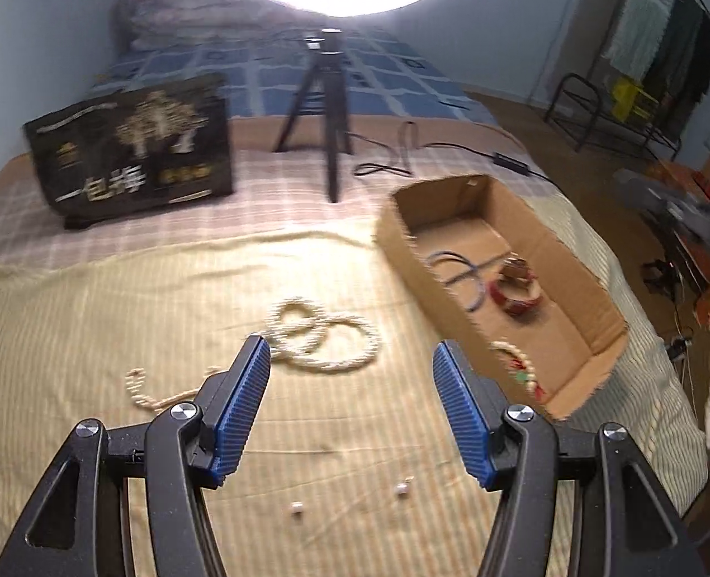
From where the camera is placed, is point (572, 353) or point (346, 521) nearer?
point (346, 521)

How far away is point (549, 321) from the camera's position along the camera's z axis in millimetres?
338

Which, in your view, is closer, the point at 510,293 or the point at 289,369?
the point at 289,369

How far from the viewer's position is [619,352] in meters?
0.262

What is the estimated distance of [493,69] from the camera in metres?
1.609

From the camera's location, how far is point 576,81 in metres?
1.533

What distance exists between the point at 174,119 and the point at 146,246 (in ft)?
0.445

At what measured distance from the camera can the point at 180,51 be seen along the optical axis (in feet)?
2.370

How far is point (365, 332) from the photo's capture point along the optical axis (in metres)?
0.305

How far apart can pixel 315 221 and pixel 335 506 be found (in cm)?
28.5

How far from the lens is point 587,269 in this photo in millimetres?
315

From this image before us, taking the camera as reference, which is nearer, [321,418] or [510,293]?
[321,418]

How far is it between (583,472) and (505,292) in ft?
1.025

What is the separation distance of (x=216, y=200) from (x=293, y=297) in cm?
16.8

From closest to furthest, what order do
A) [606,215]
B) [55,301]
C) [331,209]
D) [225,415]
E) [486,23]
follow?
[225,415], [55,301], [331,209], [606,215], [486,23]

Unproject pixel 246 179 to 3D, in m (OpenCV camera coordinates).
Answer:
(-0.136, -0.136, 0.404)

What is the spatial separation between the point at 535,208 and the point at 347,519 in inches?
18.63

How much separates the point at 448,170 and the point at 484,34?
1616 millimetres

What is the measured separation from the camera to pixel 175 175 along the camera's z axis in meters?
0.326

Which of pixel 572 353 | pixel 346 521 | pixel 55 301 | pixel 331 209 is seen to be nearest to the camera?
pixel 346 521

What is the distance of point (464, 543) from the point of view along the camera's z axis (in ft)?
0.676

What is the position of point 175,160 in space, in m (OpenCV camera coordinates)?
(-0.193, -0.134, 0.315)

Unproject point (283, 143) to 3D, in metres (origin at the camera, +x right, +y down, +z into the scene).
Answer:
(-0.100, -0.200, 0.443)
